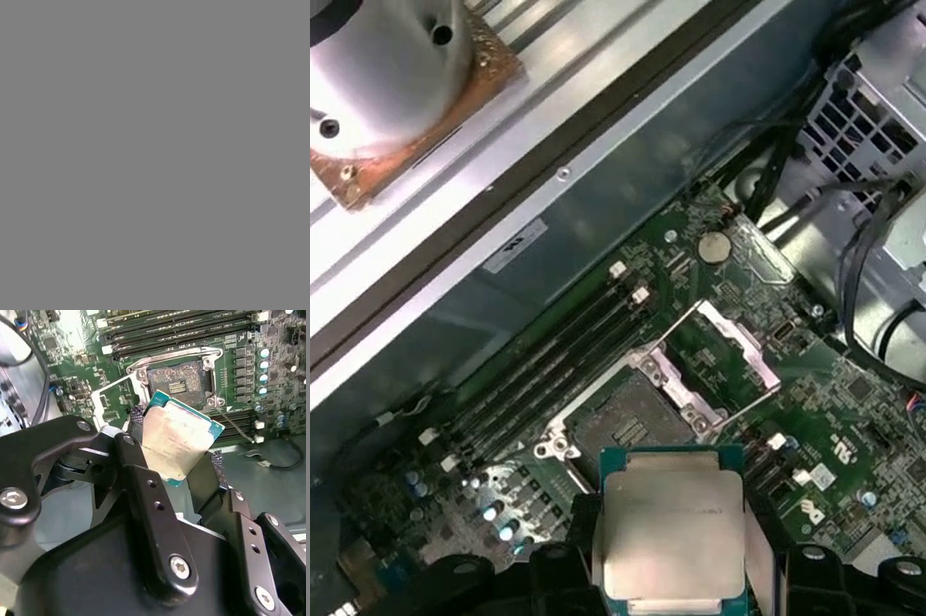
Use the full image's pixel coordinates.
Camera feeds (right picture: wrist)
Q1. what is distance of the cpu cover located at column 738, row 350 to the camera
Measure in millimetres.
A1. ~307 mm

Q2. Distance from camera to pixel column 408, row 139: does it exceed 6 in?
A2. Yes

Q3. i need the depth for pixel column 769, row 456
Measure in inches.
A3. ~11.5 in

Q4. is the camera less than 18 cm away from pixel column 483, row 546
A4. No

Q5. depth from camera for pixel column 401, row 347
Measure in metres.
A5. ~0.214 m

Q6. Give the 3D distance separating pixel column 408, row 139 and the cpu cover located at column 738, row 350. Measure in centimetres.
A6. ~25.6 cm

